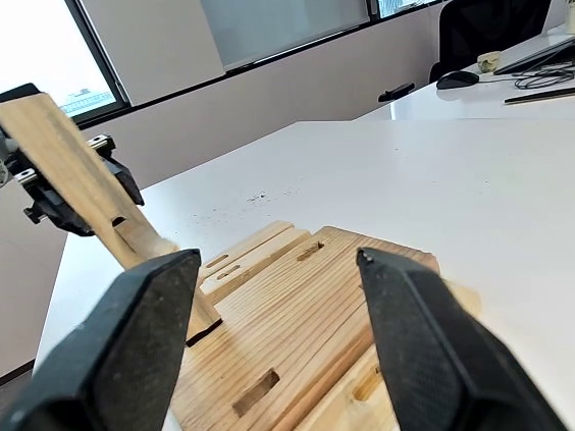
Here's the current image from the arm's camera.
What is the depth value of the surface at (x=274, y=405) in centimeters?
~16.7 centimeters

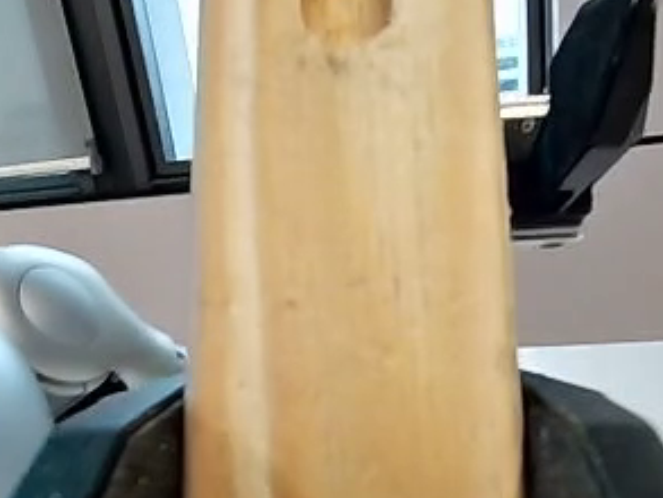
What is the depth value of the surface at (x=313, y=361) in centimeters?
~8.0 centimeters

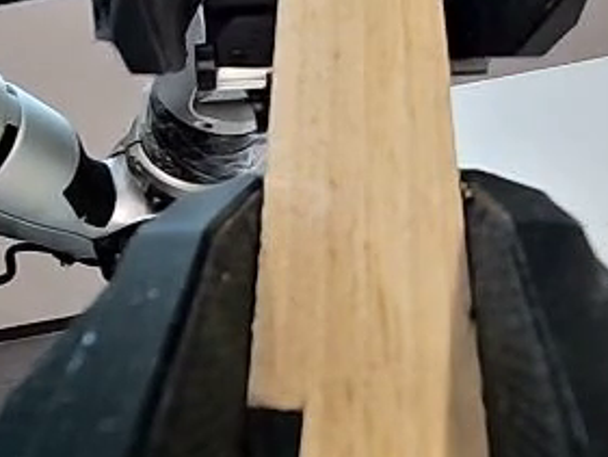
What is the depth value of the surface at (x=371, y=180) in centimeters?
~9.3 centimeters

